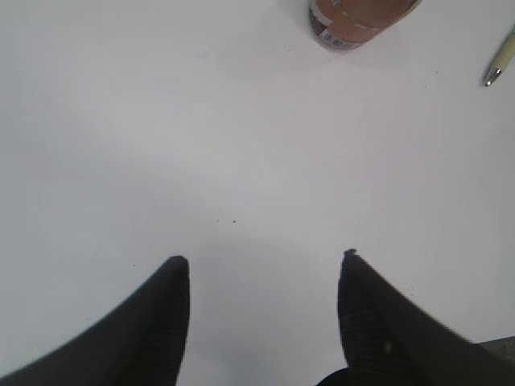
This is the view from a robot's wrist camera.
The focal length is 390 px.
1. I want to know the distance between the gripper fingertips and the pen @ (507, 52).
I estimate 338 mm.
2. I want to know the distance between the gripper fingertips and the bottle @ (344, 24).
I estimate 208 mm.
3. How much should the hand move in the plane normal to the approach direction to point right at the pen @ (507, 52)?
Move the gripper 210 mm right and 52 mm up.
